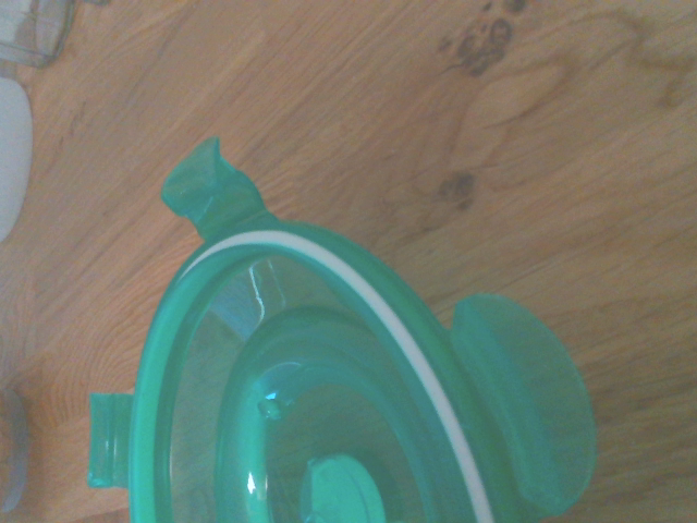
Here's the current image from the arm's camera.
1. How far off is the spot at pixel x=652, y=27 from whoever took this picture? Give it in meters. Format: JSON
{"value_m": 0.146}
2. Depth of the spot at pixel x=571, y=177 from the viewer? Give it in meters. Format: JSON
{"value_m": 0.157}
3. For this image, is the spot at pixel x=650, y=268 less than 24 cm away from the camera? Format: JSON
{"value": true}
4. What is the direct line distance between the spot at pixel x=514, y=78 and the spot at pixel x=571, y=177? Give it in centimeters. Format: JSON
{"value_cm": 3.1}
